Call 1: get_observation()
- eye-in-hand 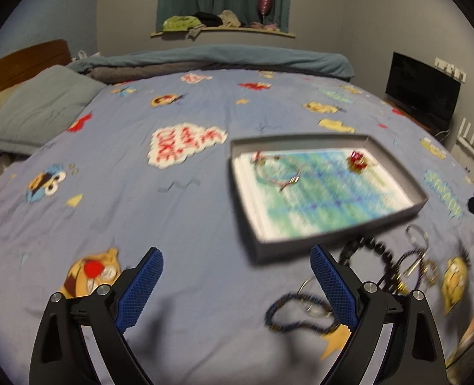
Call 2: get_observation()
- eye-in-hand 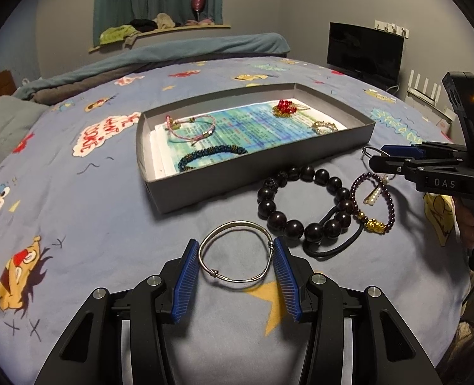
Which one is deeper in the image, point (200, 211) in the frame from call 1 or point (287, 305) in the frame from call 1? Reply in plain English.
Point (200, 211) in the frame from call 1 is deeper.
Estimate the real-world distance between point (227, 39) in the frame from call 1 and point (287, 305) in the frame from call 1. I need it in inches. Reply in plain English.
It comes to 91.8 inches.
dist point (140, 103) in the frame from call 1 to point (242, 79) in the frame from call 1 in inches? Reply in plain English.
Close to 17.6 inches.
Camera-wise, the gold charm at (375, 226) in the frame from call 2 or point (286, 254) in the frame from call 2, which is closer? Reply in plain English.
Point (286, 254) in the frame from call 2 is closest.
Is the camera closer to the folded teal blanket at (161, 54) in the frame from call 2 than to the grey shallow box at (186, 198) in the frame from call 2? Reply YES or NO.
NO
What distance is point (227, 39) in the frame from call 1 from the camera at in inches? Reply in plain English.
That's 65.1 inches.
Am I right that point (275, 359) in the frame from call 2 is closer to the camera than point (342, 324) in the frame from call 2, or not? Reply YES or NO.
NO
